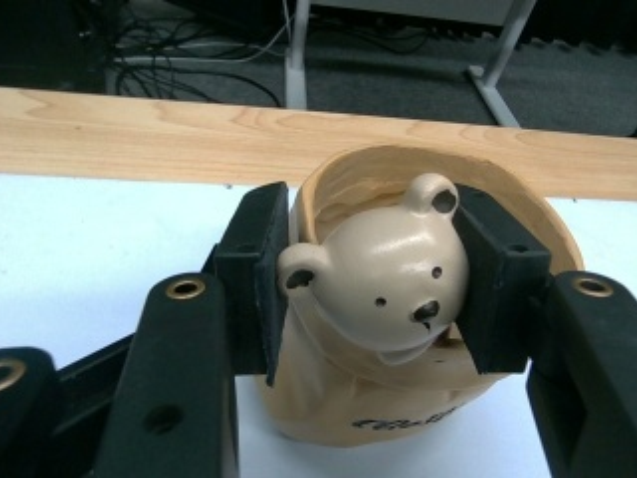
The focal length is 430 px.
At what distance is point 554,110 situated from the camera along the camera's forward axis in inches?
64.09

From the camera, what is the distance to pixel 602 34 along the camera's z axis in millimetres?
1992

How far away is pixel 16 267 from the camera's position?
0.175 m

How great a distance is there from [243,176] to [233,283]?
183 millimetres

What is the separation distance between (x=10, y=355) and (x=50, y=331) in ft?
0.375

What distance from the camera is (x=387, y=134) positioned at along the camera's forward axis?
301 millimetres

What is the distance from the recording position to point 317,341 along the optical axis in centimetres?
9.5

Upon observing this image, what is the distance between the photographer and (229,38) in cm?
164.2

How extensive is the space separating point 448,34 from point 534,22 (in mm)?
403

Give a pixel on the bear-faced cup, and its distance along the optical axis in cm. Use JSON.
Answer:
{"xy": [381, 299], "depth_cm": 8.3}

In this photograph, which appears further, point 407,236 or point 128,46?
point 128,46

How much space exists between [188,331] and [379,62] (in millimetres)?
1805

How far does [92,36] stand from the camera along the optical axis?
127.8cm

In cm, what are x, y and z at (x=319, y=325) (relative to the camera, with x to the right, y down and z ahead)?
(0.0, 1.8, 9.2)

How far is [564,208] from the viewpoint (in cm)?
24.5

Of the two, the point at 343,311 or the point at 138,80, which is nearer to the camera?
the point at 343,311

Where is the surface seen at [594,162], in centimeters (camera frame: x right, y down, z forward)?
(20.8, -5.8, 31.7)

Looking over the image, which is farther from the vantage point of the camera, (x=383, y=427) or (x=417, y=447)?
(x=417, y=447)
